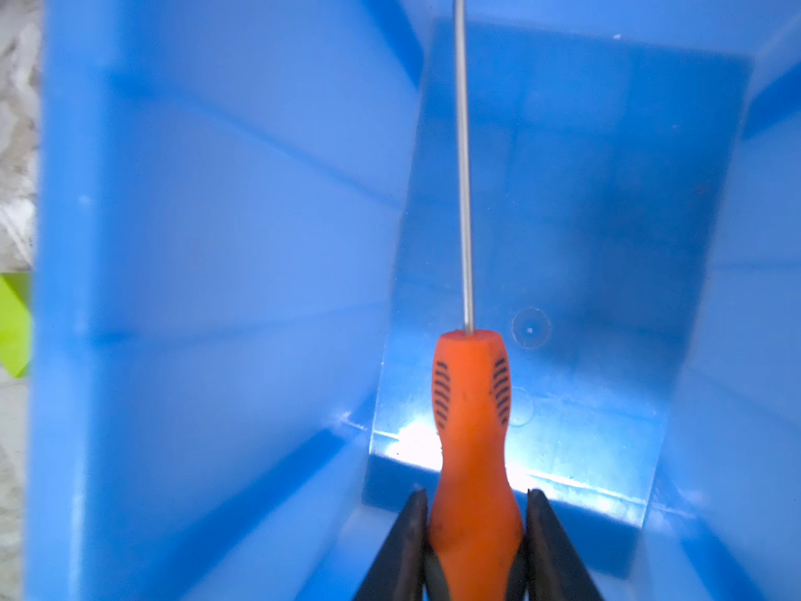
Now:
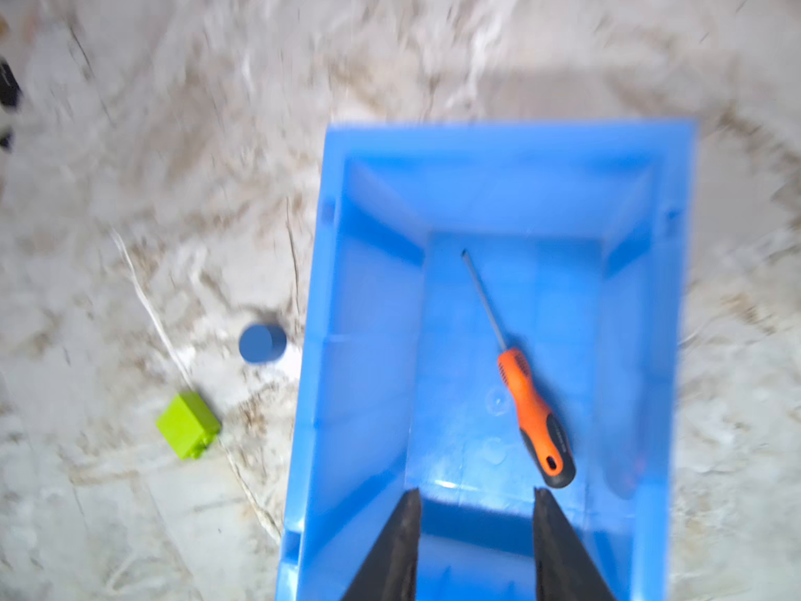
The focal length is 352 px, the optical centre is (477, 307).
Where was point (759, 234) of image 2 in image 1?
out of view
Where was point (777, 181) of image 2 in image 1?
out of view
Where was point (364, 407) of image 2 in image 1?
[285, 309]
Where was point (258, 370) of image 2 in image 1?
hidden
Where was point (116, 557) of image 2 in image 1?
out of view
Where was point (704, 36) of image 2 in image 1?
out of view
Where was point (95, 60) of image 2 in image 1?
out of view
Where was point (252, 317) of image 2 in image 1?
hidden
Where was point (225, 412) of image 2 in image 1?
hidden
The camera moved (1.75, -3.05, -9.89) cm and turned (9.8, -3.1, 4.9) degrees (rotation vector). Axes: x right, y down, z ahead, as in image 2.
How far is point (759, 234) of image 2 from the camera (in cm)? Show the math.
Match in image 1: out of view, so can't triangulate
Estimated depth ≈ 22.1 cm
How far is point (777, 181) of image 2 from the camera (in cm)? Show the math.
Match in image 1: out of view, so can't triangulate
Estimated depth ≈ 22.1 cm
